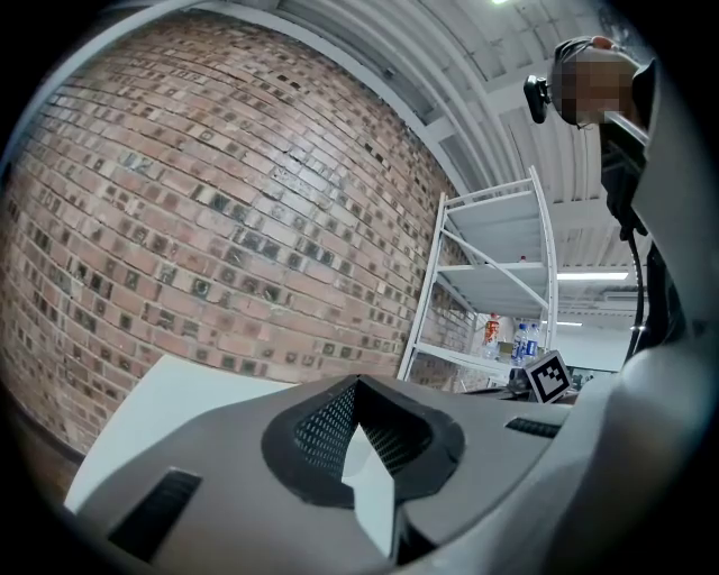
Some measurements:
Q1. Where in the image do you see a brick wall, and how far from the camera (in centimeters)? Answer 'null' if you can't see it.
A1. 225,202, 39.5 cm

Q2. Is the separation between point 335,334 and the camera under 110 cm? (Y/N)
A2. Y

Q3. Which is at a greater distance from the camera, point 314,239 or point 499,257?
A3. Looks like point 499,257.

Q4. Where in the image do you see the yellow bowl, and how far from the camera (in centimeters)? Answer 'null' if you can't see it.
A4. null

